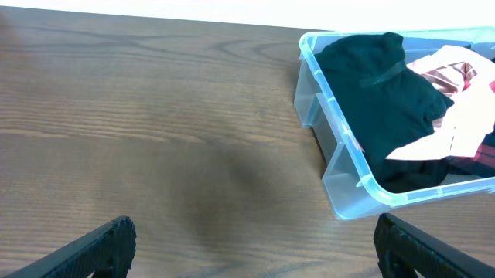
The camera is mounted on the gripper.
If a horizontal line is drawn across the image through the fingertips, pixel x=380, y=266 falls below it.
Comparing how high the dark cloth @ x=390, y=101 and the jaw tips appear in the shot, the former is higher.
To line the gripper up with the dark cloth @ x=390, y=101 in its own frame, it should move 176 millimetres to the right and 22 millimetres down.
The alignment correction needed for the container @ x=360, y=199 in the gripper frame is 132 millimetres to the right and 123 millimetres down.
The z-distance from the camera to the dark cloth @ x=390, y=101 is 310 millimetres.
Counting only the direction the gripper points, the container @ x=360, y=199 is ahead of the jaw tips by 166 millimetres.
